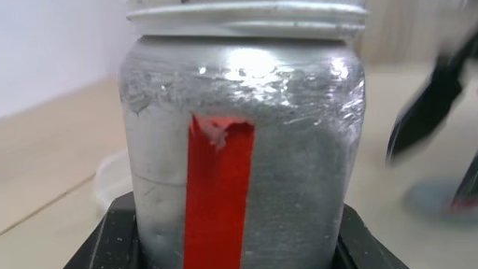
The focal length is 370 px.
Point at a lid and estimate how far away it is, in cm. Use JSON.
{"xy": [205, 7], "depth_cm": 5.4}
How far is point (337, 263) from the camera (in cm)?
6.8
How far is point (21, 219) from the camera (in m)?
0.314
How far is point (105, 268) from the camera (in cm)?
6.4
